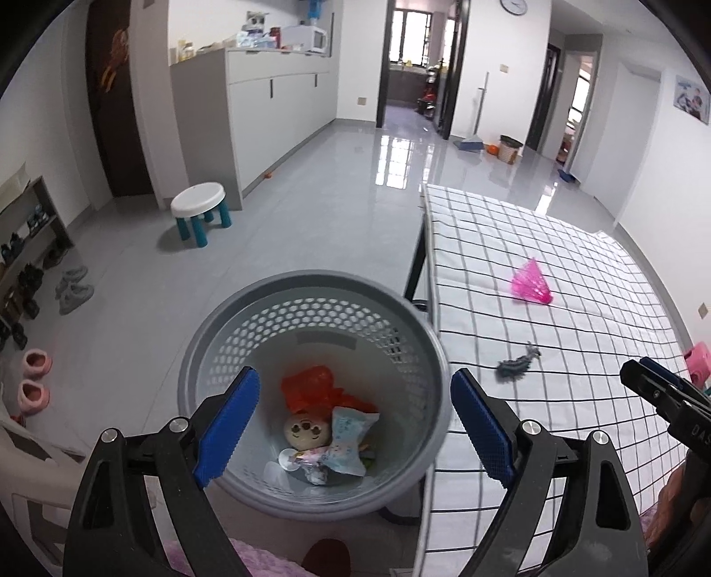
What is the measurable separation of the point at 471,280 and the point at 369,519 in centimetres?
55.8

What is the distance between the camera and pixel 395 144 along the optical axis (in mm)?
2204

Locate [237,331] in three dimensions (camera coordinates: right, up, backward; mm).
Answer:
(-141, -40, -299)

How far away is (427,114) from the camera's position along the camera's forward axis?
344.4 centimetres

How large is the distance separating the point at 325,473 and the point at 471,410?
376mm

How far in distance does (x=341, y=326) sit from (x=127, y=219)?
1.768 metres

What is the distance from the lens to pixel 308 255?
105.8cm

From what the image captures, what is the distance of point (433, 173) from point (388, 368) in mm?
1829

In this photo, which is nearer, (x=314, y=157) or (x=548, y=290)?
(x=548, y=290)

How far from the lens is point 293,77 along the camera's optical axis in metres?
1.319

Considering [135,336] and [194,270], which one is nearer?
[135,336]

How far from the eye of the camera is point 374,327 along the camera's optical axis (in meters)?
0.342

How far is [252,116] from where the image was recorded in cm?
107.6

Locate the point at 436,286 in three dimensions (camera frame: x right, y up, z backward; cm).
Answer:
(10.5, 1.4, -34.6)

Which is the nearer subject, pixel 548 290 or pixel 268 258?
pixel 548 290

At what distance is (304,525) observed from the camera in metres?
0.448

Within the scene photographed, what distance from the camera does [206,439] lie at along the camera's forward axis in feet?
0.213

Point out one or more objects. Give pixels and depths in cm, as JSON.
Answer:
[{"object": "grey basket", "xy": [222, 329], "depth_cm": 27.7}]
